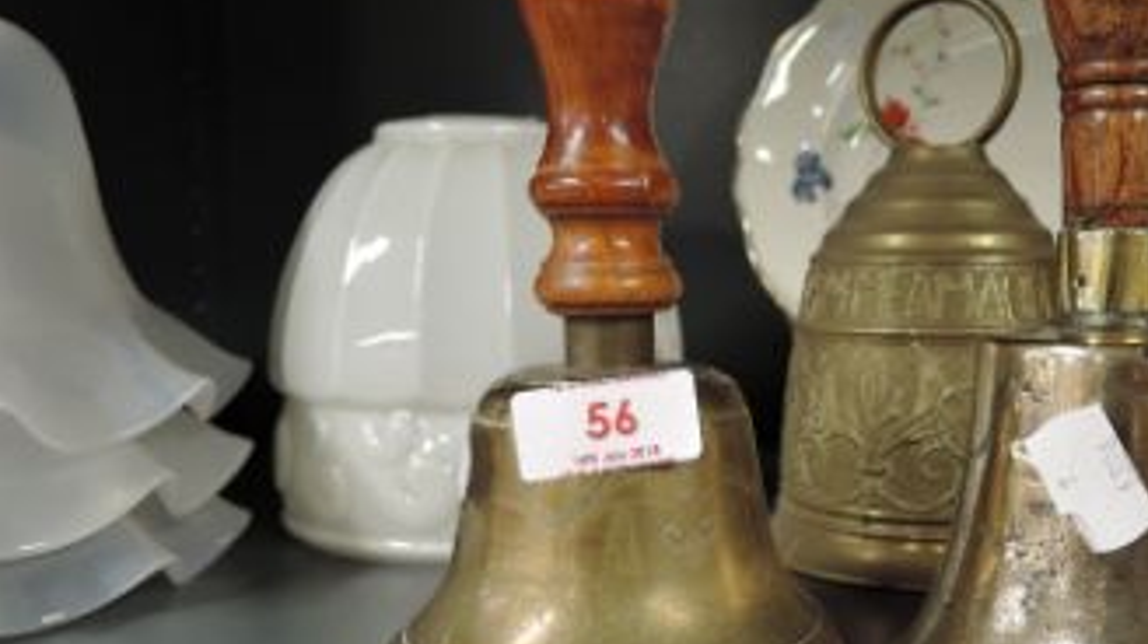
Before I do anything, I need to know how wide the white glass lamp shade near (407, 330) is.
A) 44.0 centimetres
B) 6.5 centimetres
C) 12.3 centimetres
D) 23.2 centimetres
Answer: C)
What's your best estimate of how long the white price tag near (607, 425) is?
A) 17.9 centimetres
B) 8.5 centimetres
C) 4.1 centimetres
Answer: C)
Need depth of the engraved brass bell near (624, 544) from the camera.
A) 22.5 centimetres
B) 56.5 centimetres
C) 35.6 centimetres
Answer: C)
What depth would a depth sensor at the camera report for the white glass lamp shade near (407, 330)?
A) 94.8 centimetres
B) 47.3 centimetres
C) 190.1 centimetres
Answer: B)
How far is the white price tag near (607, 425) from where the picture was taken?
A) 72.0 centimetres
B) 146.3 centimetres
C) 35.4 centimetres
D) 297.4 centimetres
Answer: C)
